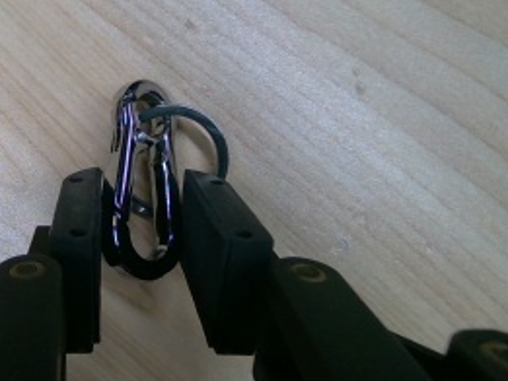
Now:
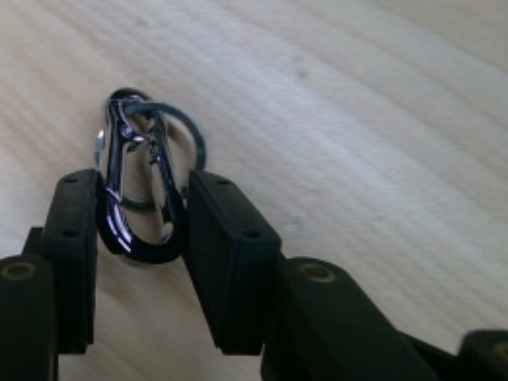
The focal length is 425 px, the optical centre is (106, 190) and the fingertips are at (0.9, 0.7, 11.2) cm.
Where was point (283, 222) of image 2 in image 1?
[327, 245]
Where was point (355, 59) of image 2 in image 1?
[419, 74]
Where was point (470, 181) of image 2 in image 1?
out of view
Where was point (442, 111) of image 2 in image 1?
out of view
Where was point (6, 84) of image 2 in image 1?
[43, 87]
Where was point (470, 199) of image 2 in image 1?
out of view
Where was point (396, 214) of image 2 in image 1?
[449, 242]
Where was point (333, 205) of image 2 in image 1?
[382, 229]
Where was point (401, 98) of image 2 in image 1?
[466, 118]
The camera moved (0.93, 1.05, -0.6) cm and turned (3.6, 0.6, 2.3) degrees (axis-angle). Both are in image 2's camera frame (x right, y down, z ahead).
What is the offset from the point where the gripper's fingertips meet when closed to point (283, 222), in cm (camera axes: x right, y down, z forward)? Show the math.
Match in image 1: (327, 245)
Lens distortion: small
Without the rotation = (327, 245) rotated by (-3.6, -0.6, -2.3) degrees = (326, 263)
Parallax in x = 326 - 283 = 43 px
Pixels from centre = 326 - 106 = 220 px
Depth = (focal length · move right - pixels from centre · move ahead) / parallax = (425 · 0.93 - 220 · (-0.6)) / 43 = (395.25 - (-132)) / 43 = 527.25 / 43 = 12.3 cm
Right of the camera = (x - centre x) · depth / focal length = (283 - 106) · 12.3 / 425 = 5.1 cm
Down from the camera = (y - centre y) · depth / focal length = (222 - 190) · 12.3 / 425 = 0.9 cm
From the fingertips = (right, down, depth) - fingertips = (5.1, 0.9, 12.3) - (0.9, 0.7, 11.2) = (4.2, 0.2, 1.1) cm
Between the fingers? maybe
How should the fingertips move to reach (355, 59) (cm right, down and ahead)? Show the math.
Match in image 1: (419, 74)
Lens distortion: small
Without the rotation = (419, 74) rotated by (-3.6, -0.6, -2.3) degrees = (403, 91)
Parallax in x = 403 - 355 = 48 px
Pixels from centre = 403 - 106 = 297 px
Depth = (focal length · move right - pixels from centre · move ahead) / parallax = (425 · 0.93 - 297 · (-0.6)) / 48 = (395.25 - (-178.2)) / 48 = 573.45 / 48 = 11.9 cm
Right of the camera = (x - centre x) · depth / focal length = (355 - 106) · 11.9 / 425 = 7.0 cm
Down from the camera = (y - centre y) · depth / focal length = (59 - 190) · 11.9 / 425 = -3.7 cm
From the fingertips = (right, down, depth) - fingertips = (7.0, -3.7, 11.9) - (0.9, 0.7, 11.2) = (6.1, -4.4, 0.7) cm
Between the fingers? no
